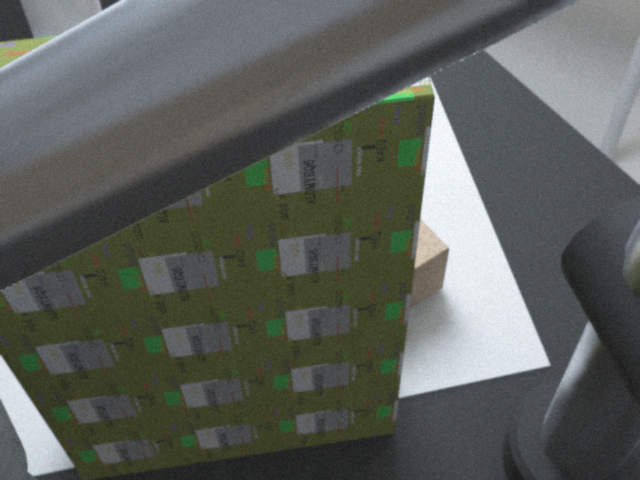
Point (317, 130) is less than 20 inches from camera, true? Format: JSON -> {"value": true}
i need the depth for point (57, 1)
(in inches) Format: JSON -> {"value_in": 25.5}
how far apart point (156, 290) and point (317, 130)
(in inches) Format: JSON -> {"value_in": 7.5}
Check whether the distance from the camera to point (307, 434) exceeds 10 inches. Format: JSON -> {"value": true}
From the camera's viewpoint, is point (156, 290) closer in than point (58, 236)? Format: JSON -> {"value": false}
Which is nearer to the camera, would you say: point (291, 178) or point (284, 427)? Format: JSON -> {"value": "point (291, 178)"}
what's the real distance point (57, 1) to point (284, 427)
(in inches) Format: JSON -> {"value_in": 14.2}
